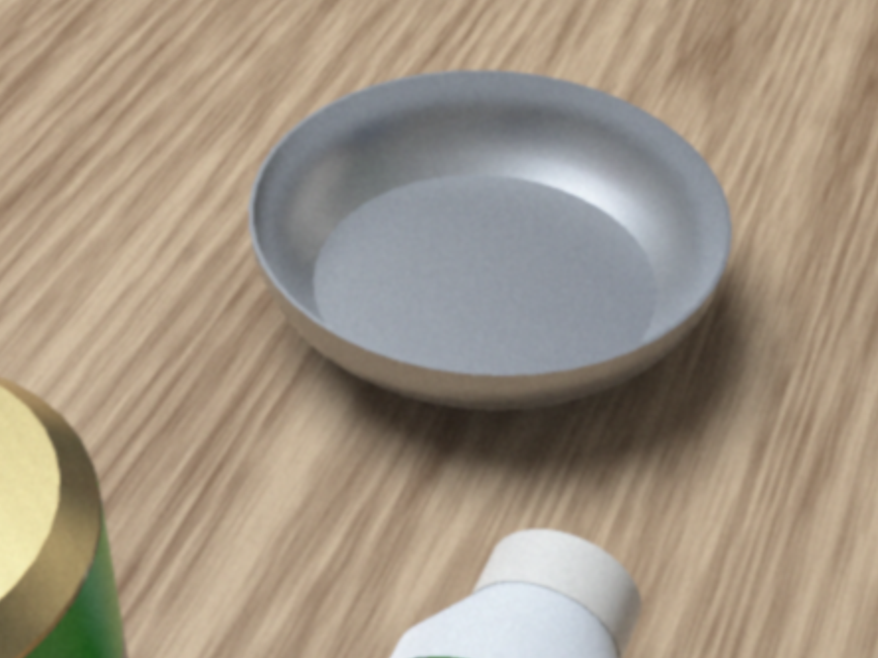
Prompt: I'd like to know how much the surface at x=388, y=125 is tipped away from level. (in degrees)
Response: Roughly 63°

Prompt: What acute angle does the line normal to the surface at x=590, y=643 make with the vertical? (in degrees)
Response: Roughly 44°

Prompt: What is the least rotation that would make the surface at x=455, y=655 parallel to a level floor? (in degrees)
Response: Roughly 21°

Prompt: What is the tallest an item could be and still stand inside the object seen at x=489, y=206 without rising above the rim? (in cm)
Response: Roughly 2.2 cm

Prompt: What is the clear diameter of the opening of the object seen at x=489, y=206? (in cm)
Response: Roughly 10.8 cm

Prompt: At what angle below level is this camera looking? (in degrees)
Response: Roughly 43°

